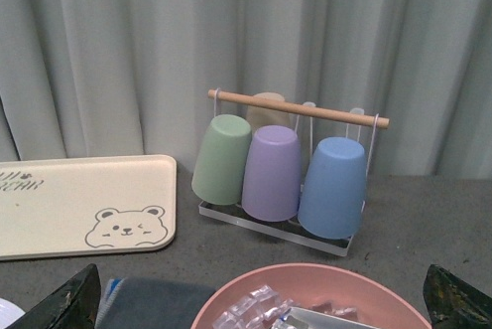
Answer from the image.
Prompt: Should the cloth at pixel <145, 319> be moved right or left so that it lands in the horizontal middle of the photo?
(a) right
(b) left
Response: a

Prompt: Along the gripper's pointing axis, does a displacement of 10 cm bring the fingertips beyond the plane level with the cloth at pixel <145, 319>?
(a) Yes
(b) No
Response: b

